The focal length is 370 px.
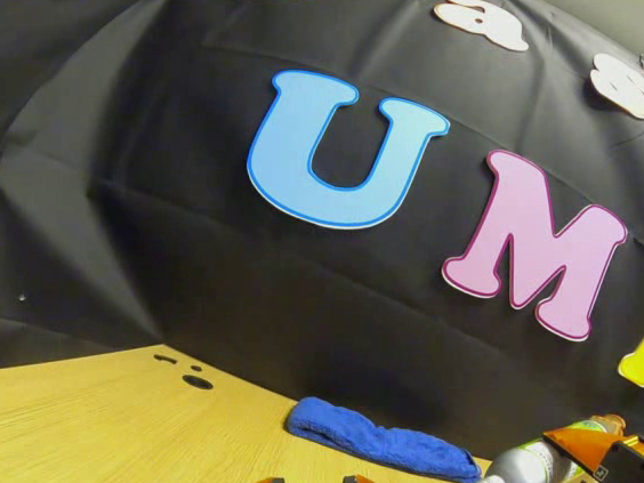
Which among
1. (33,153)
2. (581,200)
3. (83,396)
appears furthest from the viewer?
(581,200)

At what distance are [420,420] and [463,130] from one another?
2.113 ft

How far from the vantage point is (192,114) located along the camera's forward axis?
66.1 cm

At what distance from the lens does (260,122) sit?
25.85 inches

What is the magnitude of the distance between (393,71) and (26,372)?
2.745 feet

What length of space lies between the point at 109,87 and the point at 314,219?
54.6 cm

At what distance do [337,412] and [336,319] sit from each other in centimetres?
19.1

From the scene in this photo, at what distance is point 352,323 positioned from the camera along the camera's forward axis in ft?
2.026

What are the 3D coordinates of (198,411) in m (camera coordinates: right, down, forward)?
(-0.166, 0.247, 0.411)

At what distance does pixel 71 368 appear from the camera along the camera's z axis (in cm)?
36.9

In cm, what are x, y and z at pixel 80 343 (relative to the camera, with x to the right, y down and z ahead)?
(-47.9, 20.0, 58.1)

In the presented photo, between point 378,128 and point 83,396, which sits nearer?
point 83,396

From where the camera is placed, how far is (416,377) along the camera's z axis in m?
0.601

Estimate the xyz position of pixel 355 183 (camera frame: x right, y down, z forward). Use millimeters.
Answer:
(59, -118, 637)

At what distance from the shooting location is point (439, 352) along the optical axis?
60.0 cm

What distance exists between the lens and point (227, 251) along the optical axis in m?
0.634

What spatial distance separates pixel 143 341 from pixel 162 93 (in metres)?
0.594

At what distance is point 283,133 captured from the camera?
652 mm

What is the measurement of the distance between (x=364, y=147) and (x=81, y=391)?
0.613 m

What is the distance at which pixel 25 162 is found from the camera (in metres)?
0.500

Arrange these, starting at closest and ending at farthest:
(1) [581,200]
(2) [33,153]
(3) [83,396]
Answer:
1. (3) [83,396]
2. (2) [33,153]
3. (1) [581,200]
